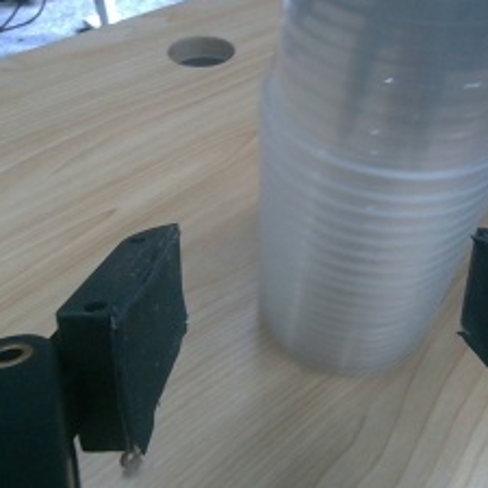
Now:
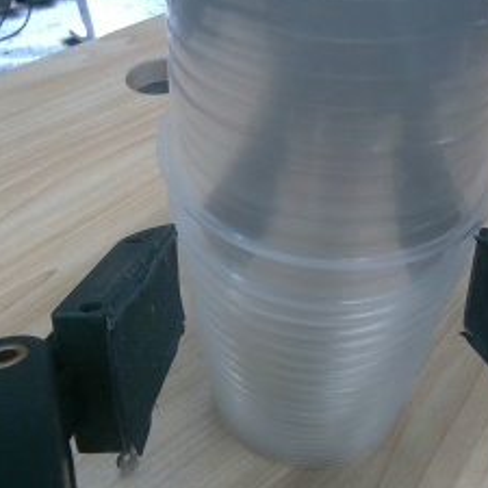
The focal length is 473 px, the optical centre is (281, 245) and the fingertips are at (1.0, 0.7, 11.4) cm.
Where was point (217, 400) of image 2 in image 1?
[268, 312]
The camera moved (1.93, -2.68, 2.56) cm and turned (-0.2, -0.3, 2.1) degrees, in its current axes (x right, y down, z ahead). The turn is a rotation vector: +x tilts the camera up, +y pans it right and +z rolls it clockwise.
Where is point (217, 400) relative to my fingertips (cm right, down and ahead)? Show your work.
Same point in image 1: (268, 312)
Lens distortion: small
Corrected for the turn = (268, 312) rotated by (0.2, 0.3, -2.1) degrees = (273, 311)
Disparity in y = 311 - 400 = -89 px
Pixels from centre = 311 - 245 = 66 px
Depth = (focal length · move down - pixels from centre · move ahead) / disparity = (473 · (-2.68) - 66 · 2.56) / (-89) = (-1267.64 - 168.96) / (-89) = -1436.6 / (-89) = 16.1 cm
Right of the camera = (x - centre x) · depth / focal length = (217 - 281) · 16.1 / 473 = -2.2 cm
Down from the camera = (y - centre y) · depth / focal length = (400 - 245) · 16.1 / 473 = 5.3 cm
From the fingertips = (right, down, depth) - fingertips = (-2.2, 5.3, 16.1) - (1.0, 0.7, 11.4) = (-3.2, 4.6, 4.7) cm
Would closing now pinch that exact spot? no
